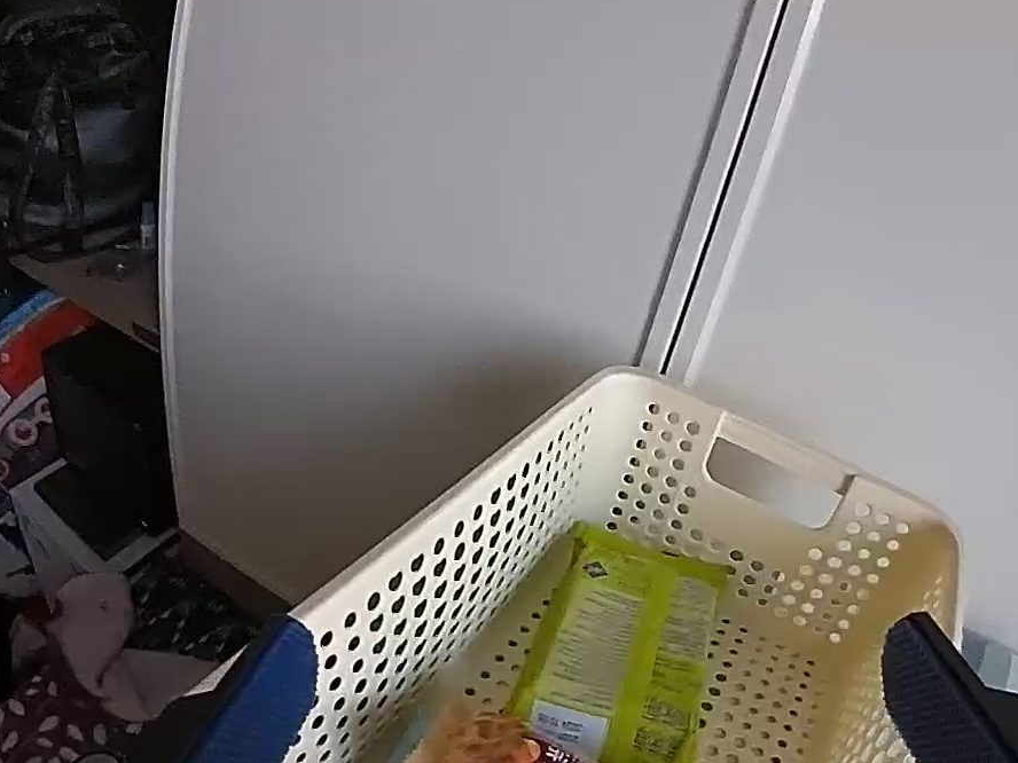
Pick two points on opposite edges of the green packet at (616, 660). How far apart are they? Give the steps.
True size ≈ 7.1 cm
Edge pixels: (536, 636), (704, 686)
Size in pixels = sqrt((704 - 536)^2 + (686 - 636)^2) = 175 px
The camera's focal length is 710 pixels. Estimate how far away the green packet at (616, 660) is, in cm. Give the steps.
Depth = focal length * true size / size in pixels = 710 * 7.1 / 175 = 28.8 cm
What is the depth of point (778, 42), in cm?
29.6
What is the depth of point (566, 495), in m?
0.339
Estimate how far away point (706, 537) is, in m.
0.355
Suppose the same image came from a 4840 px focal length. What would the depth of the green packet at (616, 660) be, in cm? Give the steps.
Depth = focal length * true size / size in pixels = 4840 * 7.1 / 175 = 196.4 cm
